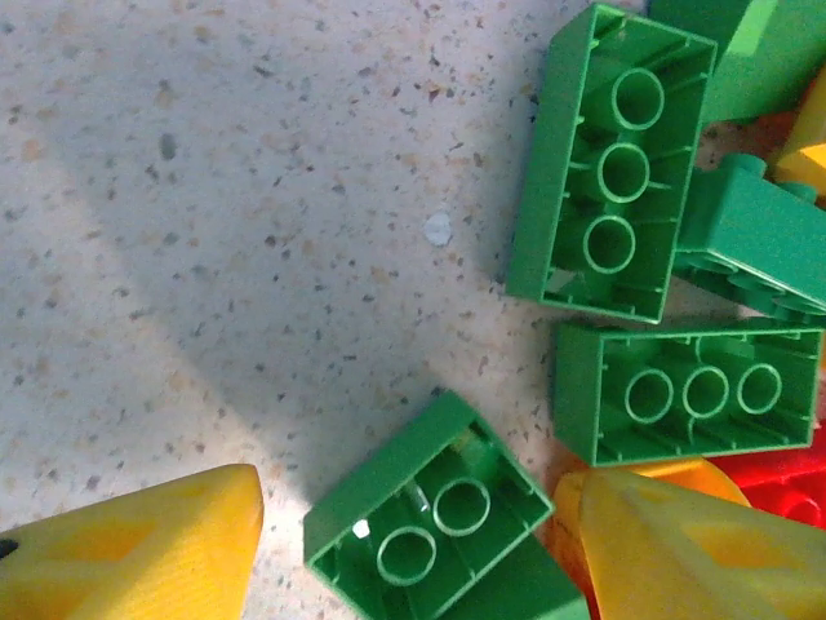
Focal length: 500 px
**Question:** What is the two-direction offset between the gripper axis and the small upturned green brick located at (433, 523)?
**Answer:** 0.003 m to the right / 0.025 m down

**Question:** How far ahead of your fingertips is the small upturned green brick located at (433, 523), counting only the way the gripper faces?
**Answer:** 0.014 m

